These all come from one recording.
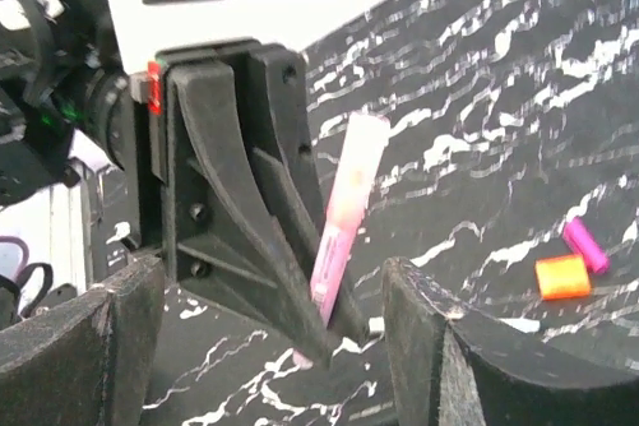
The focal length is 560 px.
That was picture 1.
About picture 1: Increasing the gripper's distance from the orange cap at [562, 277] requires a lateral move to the left.
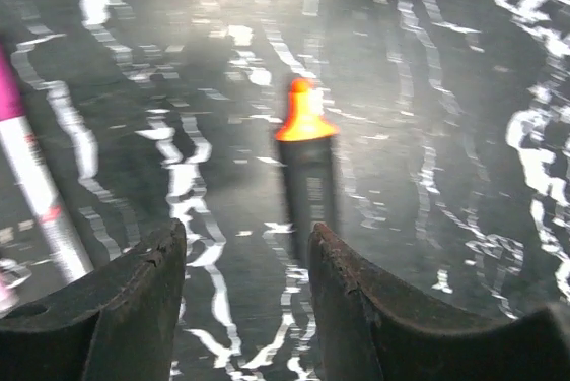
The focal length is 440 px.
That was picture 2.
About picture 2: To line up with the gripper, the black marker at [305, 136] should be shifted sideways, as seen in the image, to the left.
